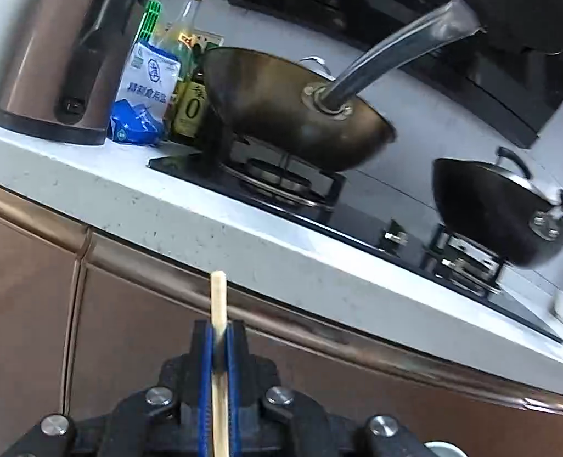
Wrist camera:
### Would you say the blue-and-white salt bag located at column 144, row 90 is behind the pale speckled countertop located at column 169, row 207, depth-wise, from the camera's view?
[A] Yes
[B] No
A

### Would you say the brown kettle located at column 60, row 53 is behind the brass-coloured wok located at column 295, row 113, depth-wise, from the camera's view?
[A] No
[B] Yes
A

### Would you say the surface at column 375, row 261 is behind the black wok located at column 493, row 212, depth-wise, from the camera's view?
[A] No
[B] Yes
A

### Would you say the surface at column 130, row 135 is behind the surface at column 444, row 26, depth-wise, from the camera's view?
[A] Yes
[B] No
A

